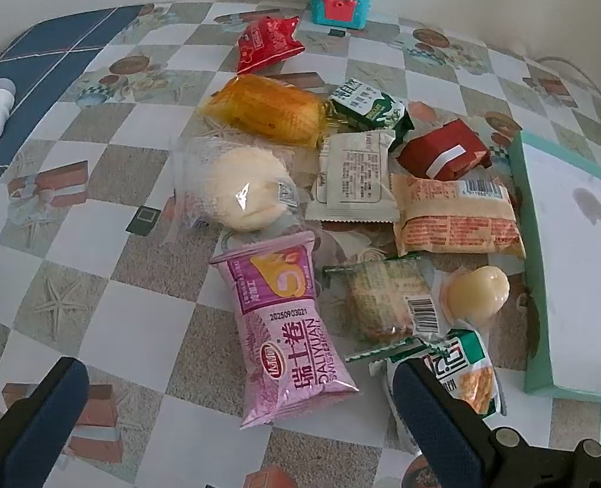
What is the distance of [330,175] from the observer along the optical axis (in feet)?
0.827

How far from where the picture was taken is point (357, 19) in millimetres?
394

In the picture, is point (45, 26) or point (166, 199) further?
point (45, 26)

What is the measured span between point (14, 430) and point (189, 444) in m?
0.140

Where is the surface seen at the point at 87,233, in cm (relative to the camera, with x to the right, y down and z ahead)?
(-16.0, -0.9, 23.8)

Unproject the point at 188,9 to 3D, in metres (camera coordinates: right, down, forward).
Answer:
(-0.145, -0.343, 0.423)

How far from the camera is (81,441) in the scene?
0.538 feet

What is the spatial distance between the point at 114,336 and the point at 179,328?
0.045m

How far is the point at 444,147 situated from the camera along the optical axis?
0.265m

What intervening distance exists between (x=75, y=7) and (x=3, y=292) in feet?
1.811

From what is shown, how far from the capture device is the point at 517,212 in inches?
10.61

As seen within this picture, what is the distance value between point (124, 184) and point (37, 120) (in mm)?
178

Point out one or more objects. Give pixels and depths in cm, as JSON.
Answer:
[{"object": "pink wafer pack", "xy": [284, 327], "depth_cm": 17.7}, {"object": "jelly cup", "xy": [476, 293], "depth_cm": 20.0}, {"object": "orange pack", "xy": [456, 223], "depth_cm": 22.2}, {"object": "yellow pack", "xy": [270, 111], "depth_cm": 26.4}]

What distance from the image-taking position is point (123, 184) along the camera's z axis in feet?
0.861

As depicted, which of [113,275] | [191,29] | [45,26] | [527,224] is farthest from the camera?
[45,26]

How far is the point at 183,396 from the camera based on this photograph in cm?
18.8

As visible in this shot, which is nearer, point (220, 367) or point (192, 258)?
point (220, 367)

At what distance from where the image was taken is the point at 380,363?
0.617ft
